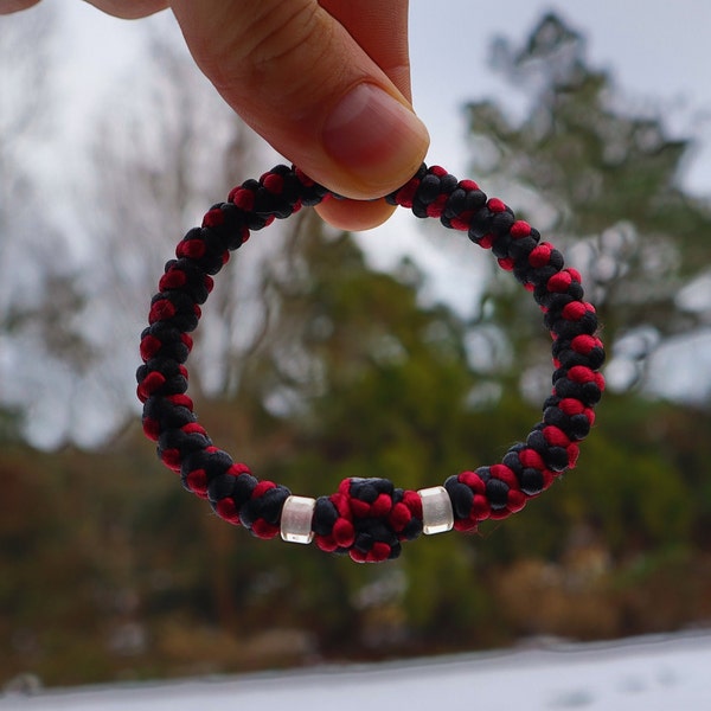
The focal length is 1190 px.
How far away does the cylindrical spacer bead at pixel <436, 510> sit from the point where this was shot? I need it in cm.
around 19.9 cm
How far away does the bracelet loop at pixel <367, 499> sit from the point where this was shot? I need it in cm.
around 19.9 cm
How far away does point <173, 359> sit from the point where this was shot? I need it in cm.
around 21.0 cm
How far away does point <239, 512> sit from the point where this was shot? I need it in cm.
around 20.0 cm
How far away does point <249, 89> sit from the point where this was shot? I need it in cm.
around 20.2 cm
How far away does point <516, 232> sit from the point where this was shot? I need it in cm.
around 21.4 cm
